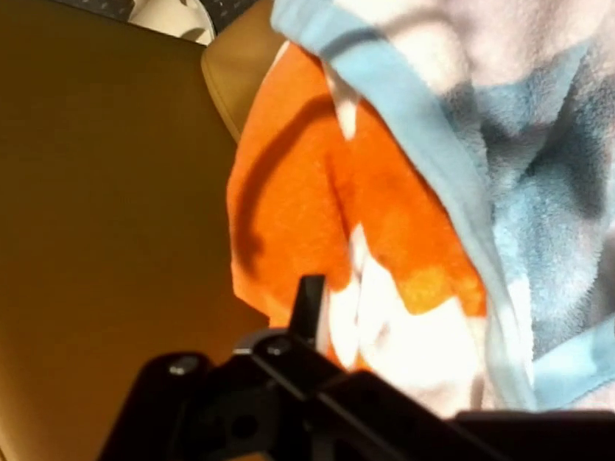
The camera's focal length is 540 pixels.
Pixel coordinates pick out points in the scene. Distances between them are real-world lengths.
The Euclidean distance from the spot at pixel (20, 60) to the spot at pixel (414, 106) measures 8 in.
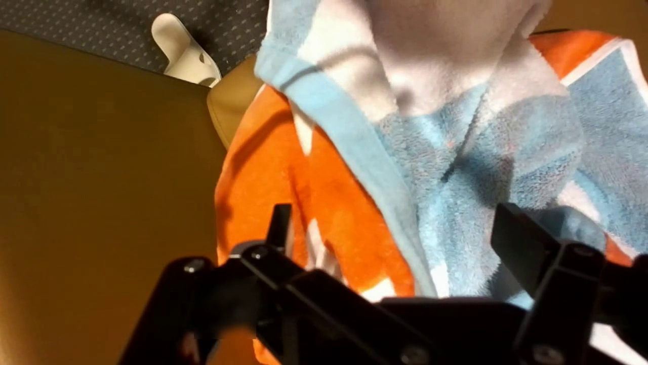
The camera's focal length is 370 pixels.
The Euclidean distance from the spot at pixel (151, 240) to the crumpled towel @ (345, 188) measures 6 in.
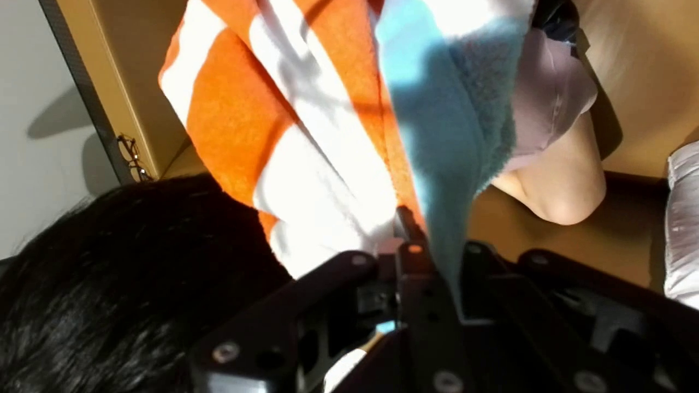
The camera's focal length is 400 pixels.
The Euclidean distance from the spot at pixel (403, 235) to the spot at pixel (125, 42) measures 37 in.
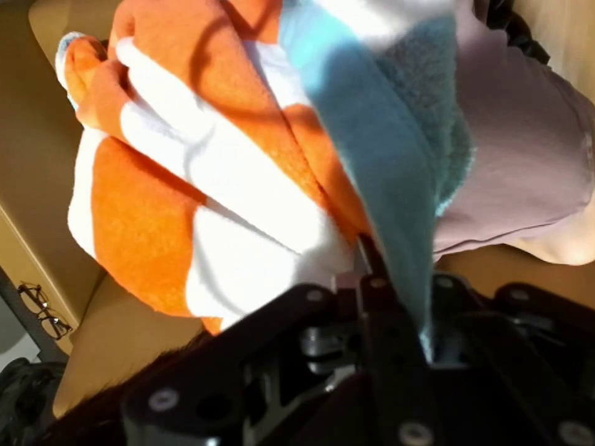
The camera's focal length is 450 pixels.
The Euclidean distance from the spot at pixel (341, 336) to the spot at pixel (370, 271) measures 1 in.
